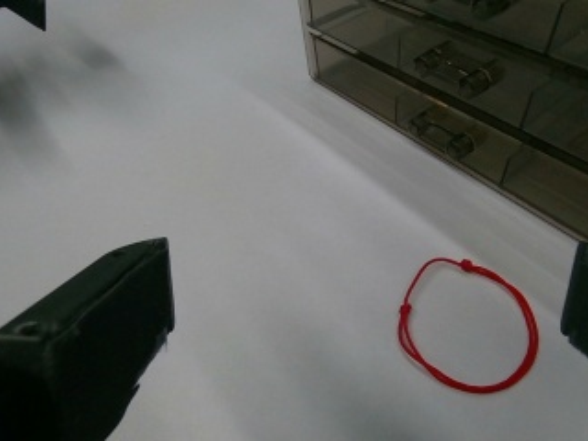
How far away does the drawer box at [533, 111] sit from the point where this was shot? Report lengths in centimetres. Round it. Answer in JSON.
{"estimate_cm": 15}
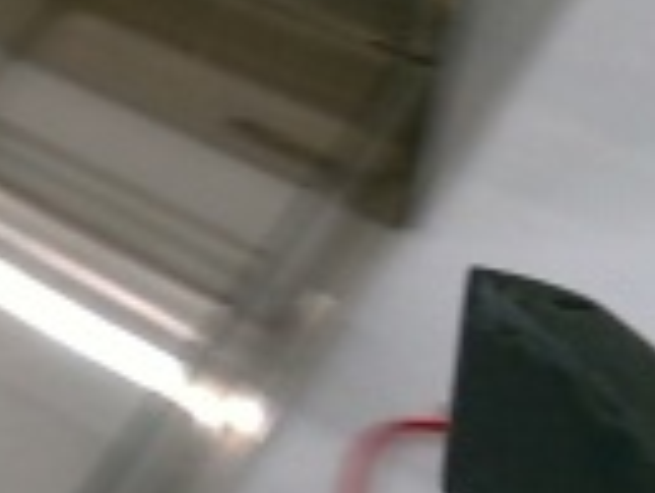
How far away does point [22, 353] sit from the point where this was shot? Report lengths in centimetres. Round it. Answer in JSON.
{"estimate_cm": 16}
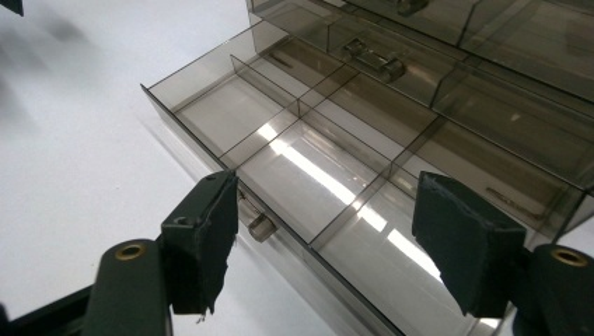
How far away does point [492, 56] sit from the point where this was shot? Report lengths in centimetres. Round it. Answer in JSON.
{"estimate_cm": 12}
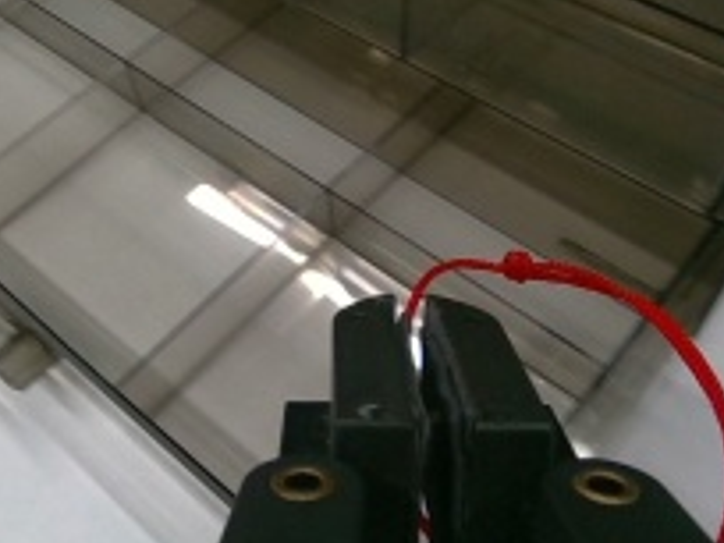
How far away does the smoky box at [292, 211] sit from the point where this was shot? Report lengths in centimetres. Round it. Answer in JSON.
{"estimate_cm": 20}
